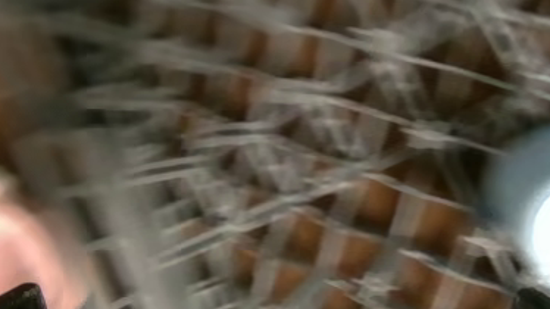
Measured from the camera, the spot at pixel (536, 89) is 26.1 cm away.
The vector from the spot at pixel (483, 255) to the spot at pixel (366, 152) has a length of 9.0 cm.
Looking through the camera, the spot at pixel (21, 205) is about 42.0 cm away.
